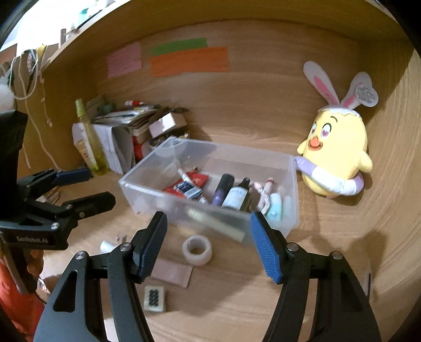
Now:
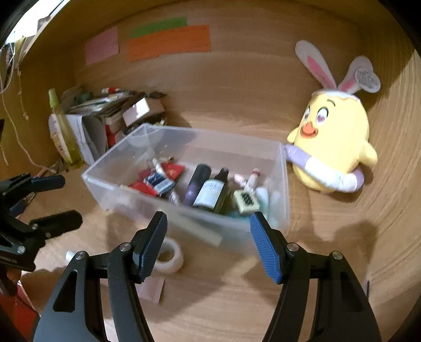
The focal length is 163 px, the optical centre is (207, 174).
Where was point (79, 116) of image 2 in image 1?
[109, 127]
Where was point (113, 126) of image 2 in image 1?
[139, 137]
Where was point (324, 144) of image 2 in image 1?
[327, 155]
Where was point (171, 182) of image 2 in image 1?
[199, 189]
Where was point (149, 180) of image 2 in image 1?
[179, 187]
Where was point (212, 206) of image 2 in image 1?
[238, 209]
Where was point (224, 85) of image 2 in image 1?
[241, 103]
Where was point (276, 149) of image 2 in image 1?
[287, 161]
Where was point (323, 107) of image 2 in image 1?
[327, 123]
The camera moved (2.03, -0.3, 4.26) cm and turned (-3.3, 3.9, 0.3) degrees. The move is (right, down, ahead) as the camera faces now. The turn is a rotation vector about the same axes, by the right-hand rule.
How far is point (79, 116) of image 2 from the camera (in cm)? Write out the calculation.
Match in image 1: (109, 127)
Lens distortion: too large to triangulate
Depth ~ 23.9 cm
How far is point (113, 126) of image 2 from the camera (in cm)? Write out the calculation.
Match in image 1: (139, 137)
Lens distortion: too large to triangulate
Depth ~ 31.2 cm
